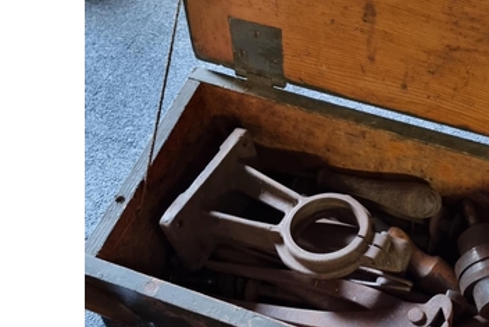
- To grasp the metal ring located at (325, 259), what opening width is needed? Reply in plain English.
- Looks like 9.0 centimetres.
- Which item takes up more length in the real world, the tool handle located at (386, 194) or the rusty metal tool located at (282, 238)? Reply in plain English.
- my pick is the rusty metal tool
- How far is the rusty metal tool located at (282, 238) to the tool handle located at (386, 194)? Reply in plain English.
- My estimate is 13.0 centimetres.
